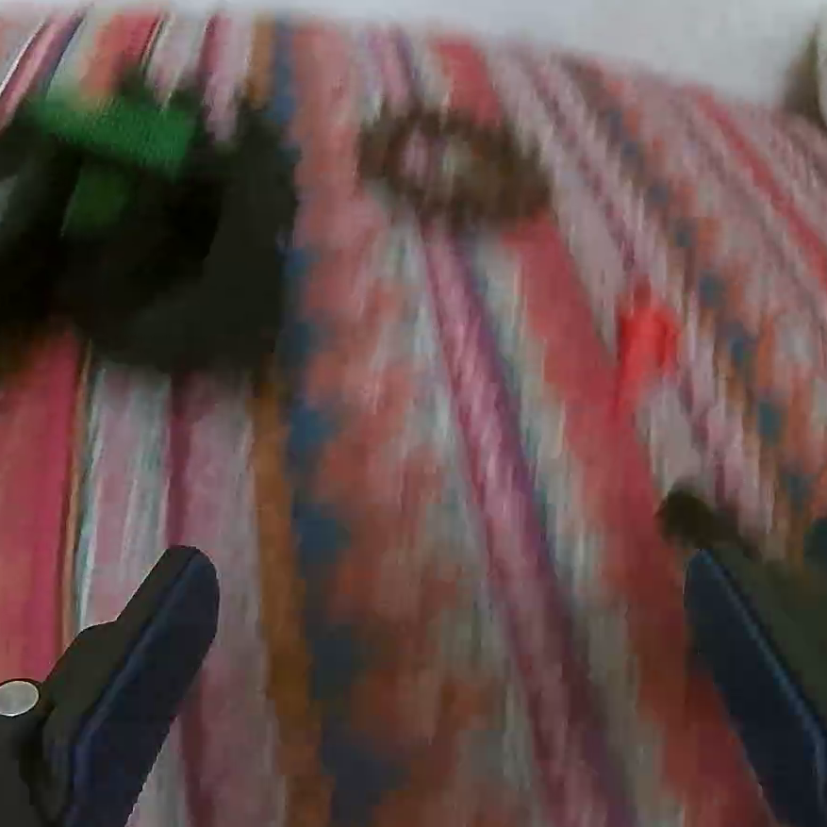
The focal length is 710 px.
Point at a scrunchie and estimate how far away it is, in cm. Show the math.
Pixel: (453, 163)
Opposite edges: (358, 138), (549, 198)
Span in the image = sqrt((549 - 358)^2 + (198 - 138)^2) = 200 px
Real span: about 10.6 cm
Depth = focal length * real span / span in the image = 710 * 10.6 / 200 = 37.6 cm
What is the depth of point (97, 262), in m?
0.220
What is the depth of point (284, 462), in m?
0.235
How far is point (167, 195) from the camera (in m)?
0.230
